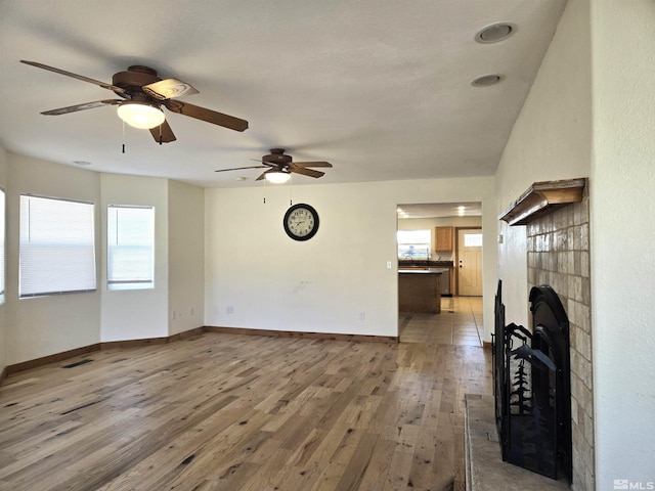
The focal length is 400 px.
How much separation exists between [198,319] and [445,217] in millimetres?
8018

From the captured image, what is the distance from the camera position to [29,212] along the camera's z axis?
15.4 ft

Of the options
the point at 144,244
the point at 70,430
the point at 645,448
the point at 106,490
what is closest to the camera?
the point at 645,448

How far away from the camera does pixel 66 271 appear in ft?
16.8

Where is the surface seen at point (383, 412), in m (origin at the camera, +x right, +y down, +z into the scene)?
(0.47, 1.41, 3.37)

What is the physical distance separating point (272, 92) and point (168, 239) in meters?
4.01

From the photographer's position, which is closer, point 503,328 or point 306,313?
point 503,328

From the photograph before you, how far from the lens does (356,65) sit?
7.75ft

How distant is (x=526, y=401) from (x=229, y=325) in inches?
218

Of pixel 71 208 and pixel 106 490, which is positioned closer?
pixel 106 490

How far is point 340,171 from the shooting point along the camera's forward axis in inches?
215

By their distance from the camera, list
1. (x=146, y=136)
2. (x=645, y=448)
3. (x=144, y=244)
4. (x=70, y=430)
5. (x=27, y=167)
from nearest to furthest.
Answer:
(x=645, y=448), (x=70, y=430), (x=146, y=136), (x=27, y=167), (x=144, y=244)

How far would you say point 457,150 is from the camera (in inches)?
170

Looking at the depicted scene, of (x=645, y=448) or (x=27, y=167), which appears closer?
(x=645, y=448)

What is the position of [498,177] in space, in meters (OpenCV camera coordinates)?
(2.12, -0.84, 4.95)

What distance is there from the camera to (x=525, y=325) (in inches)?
116

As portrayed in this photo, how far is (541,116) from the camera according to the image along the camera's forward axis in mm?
2285

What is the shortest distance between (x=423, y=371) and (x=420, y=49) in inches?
139

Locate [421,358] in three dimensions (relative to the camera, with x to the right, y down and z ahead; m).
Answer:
(1.21, 1.46, 5.17)

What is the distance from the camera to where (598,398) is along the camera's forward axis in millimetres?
1353

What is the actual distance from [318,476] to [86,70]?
111 inches

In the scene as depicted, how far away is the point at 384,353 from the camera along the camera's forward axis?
5.44 metres

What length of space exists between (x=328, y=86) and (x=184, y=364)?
12.4 feet
